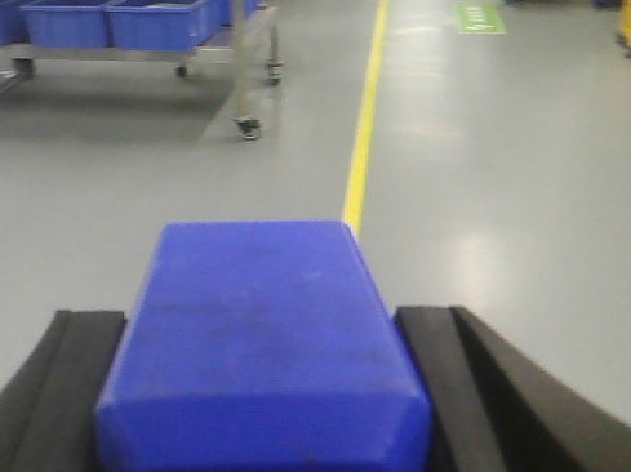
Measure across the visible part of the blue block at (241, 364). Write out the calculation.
Real size ~ 4.0 cm
Edge pixels: (112, 364), (412, 364)
Size in the image = 412 - 112 = 300 px
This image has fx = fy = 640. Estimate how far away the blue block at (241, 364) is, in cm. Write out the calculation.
Depth = focal length * real size / size in the image = 640 * 4.0 / 300 = 8.5 cm
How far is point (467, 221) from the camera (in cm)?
198.2
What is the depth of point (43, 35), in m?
2.541
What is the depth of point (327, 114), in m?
2.792
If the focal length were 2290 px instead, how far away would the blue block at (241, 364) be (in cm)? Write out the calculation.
Depth = focal length * real size / size in the image = 2290 * 4.0 / 300 = 30.5 cm
